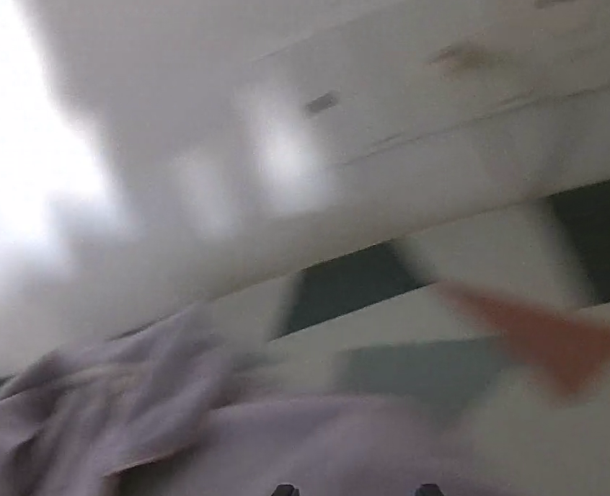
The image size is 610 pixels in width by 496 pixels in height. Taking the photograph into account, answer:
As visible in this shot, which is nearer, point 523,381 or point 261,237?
point 523,381

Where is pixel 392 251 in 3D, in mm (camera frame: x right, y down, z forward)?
(59, 2, 359)

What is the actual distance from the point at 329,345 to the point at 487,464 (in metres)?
0.130

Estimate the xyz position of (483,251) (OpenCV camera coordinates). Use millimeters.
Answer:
(106, 0, 311)

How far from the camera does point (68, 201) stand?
0.438 metres

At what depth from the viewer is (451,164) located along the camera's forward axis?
0.370 metres

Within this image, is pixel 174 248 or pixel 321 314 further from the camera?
pixel 174 248

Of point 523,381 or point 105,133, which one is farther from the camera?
point 105,133

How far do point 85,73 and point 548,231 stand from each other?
34.7 centimetres

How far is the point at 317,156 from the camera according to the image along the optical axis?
38.6 centimetres

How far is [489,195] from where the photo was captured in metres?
0.375

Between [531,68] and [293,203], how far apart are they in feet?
0.654

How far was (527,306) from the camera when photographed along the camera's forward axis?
0.254 m

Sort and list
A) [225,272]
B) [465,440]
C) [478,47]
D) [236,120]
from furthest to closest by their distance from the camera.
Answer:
[225,272] > [236,120] > [478,47] > [465,440]

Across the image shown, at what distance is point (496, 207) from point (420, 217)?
0.057 meters

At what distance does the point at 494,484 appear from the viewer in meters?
0.178

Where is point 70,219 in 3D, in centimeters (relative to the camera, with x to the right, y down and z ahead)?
(-20.8, -3.3, 44.7)

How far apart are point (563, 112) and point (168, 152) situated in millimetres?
288

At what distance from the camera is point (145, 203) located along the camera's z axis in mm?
429

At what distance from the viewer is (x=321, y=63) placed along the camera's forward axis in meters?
0.351

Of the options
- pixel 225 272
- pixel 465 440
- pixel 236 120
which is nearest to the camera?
pixel 465 440

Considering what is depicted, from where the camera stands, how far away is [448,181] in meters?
0.376

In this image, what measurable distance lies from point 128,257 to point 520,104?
0.339 metres
